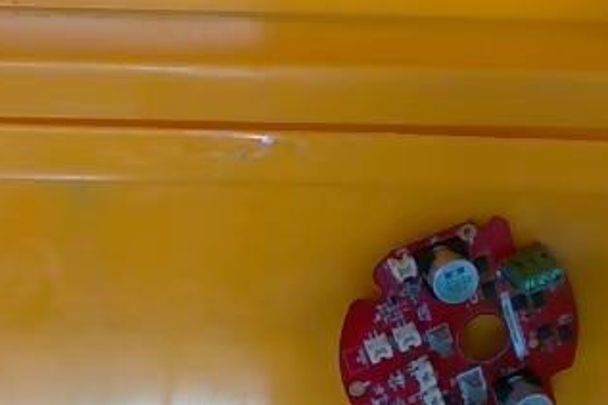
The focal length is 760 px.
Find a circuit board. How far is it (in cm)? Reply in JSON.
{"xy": [411, 361], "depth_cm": 27.1}
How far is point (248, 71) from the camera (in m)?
0.188
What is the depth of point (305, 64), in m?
0.189
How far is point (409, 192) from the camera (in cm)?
26.6
